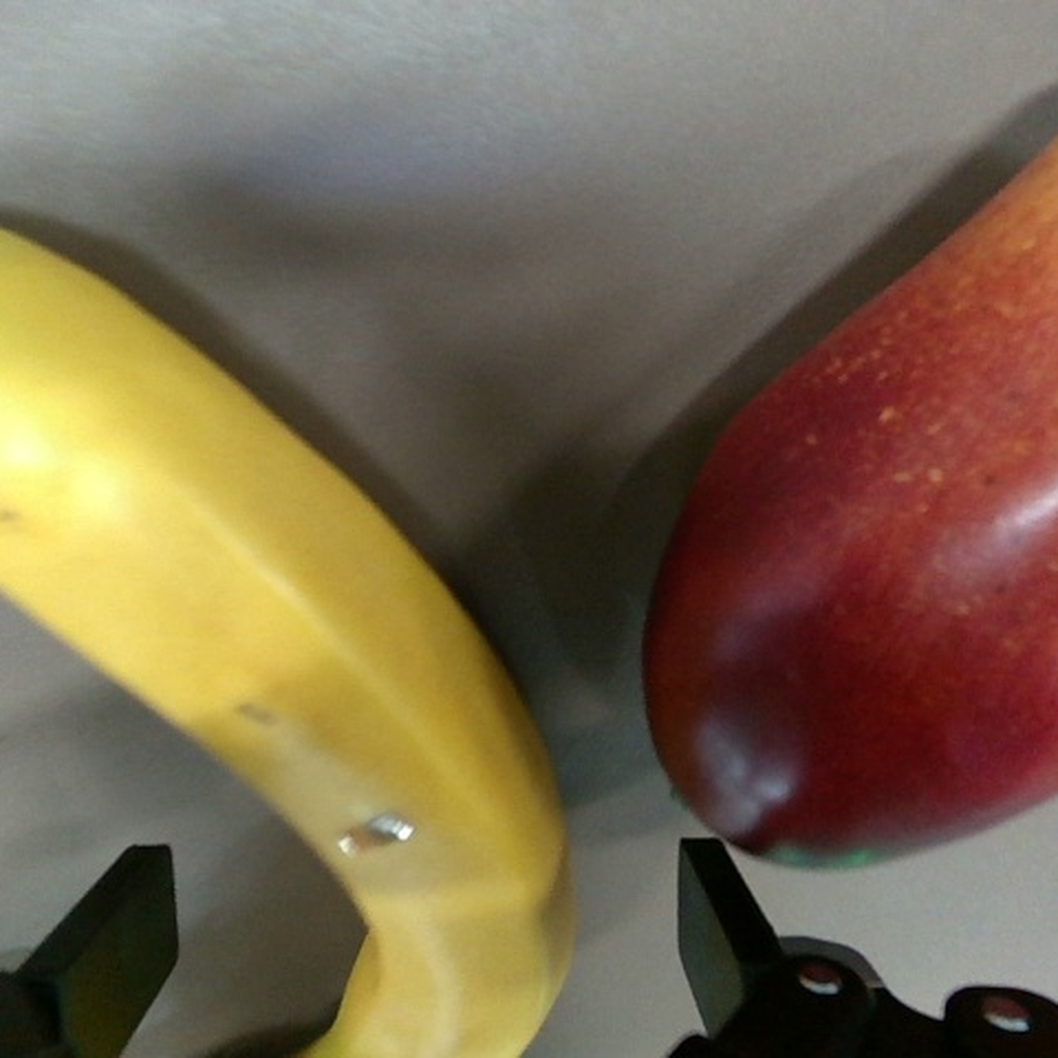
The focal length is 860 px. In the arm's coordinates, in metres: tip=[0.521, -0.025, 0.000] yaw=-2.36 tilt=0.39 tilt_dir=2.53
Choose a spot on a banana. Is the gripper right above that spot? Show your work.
Banana: pixel (192, 576)
Going straight down, the gripper lands at: (431, 861)
Error right in the picture ≈ -0.026 m
Error up in the picture ≈ 0.079 m
Picture right, in the arm's axes = (cos(yaw), sin(yaw)) = (cos(-2.36), sin(-2.36)) = (-0.710, -0.704)
Picture up, in the arm's axes = (-sin(yaw), cos(yaw)) = (0.704, -0.710)
Move = error right * picture right + error up * picture up = -0.026 * (-0.710, -0.704) + 0.079 * (0.704, -0.710) = (0.074, -0.038) m
New position = tip + move = (0.521, -0.025) + (0.074, -0.038) = (0.595, -0.063) m
Length of the move = sqrt(0.074^2 + (-0.038)^2) = 0.083 m
Lined up (within 0.02 m)? 0.083 >= 0.02, so no
